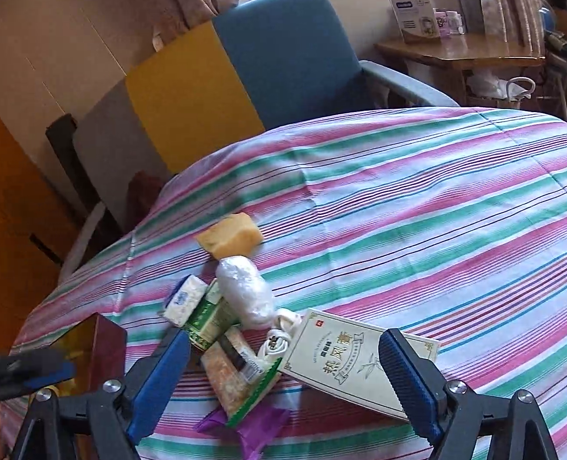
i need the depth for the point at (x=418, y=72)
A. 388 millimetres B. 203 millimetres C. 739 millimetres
C
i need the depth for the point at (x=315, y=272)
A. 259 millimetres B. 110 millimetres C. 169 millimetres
A
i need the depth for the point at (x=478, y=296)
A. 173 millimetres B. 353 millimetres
A
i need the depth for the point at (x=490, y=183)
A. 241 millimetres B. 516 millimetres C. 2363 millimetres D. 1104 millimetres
A
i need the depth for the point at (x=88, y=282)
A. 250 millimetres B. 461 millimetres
B
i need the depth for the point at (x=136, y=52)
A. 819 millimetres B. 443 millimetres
A
